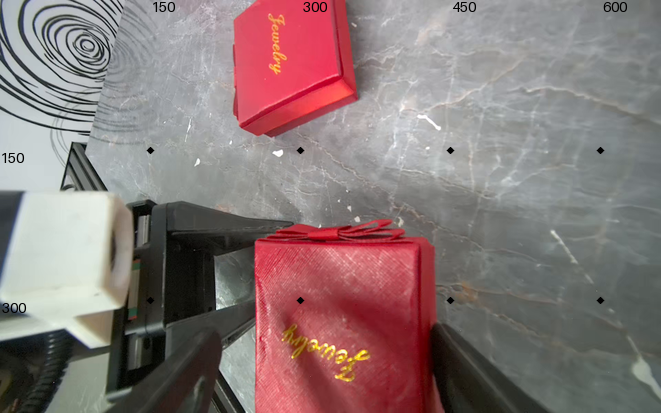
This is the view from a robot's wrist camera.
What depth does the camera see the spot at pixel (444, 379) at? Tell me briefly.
The spot at pixel (444, 379) sits 8.4 centimeters from the camera.
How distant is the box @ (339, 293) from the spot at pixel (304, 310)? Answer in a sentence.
A straight line from the spot at pixel (304, 310) to the box @ (339, 293) would be 1.9 centimeters long.
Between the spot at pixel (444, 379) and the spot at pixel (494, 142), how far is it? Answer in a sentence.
distance from the spot at pixel (494, 142) to the spot at pixel (444, 379) is roughly 10.6 centimeters
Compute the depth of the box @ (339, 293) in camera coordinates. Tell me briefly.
The box @ (339, 293) is at a depth of 9.5 centimeters.
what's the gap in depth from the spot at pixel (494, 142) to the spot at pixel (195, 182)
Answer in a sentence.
Measured from the camera, the spot at pixel (195, 182) sits behind the spot at pixel (494, 142) by 13.5 centimeters.
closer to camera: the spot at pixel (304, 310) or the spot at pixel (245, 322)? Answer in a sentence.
Out of the spot at pixel (304, 310) and the spot at pixel (245, 322), closest to the camera is the spot at pixel (304, 310).
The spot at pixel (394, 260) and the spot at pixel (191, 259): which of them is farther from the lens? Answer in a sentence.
Checking the spot at pixel (394, 260) against the spot at pixel (191, 259), the farther from the camera turns out to be the spot at pixel (191, 259).
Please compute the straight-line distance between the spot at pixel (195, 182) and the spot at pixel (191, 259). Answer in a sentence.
The segment joining the spot at pixel (195, 182) and the spot at pixel (191, 259) has a length of 11.4 centimeters.
